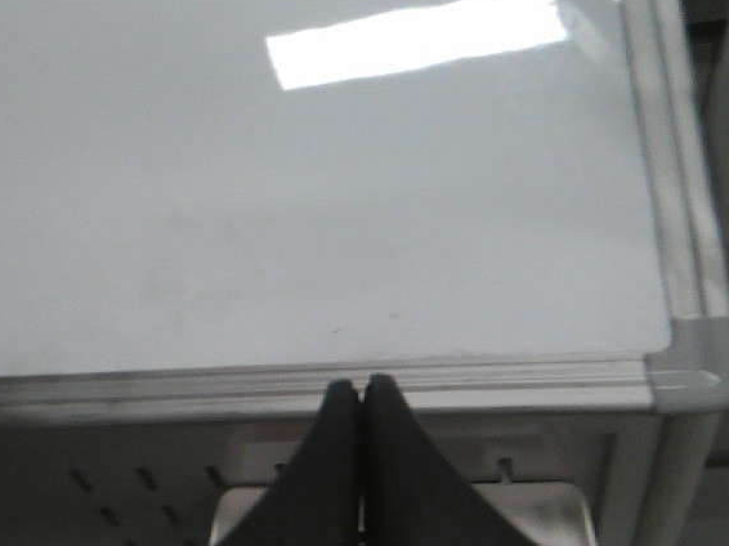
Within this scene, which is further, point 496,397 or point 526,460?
point 526,460

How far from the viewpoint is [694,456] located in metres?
0.295

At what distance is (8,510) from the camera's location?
386 millimetres

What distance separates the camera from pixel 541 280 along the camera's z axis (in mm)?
228

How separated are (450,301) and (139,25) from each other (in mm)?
163

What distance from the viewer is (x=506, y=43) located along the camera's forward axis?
0.240m

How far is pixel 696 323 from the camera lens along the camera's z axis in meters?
0.218

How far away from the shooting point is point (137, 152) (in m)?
0.250

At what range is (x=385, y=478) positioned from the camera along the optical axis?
0.081 m

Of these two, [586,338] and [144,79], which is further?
[144,79]

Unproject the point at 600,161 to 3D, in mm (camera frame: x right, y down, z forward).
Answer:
(86, -41, 230)

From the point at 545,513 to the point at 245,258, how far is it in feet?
0.751

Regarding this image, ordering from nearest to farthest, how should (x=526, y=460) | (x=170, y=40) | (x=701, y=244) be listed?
1. (x=701, y=244)
2. (x=170, y=40)
3. (x=526, y=460)

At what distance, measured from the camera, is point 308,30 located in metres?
0.247

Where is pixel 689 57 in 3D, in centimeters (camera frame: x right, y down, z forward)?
(11.8, -7.8, 22.9)

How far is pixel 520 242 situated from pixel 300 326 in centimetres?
8.7

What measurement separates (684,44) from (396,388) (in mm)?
191

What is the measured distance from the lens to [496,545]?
0.066 m

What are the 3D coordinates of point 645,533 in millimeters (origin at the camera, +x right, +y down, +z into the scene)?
(152, 141, 348)

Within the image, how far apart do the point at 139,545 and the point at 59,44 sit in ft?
1.028

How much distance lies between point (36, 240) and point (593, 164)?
21.4cm

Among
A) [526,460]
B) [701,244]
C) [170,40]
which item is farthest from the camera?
[526,460]

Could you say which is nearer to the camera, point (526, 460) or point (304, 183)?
point (304, 183)
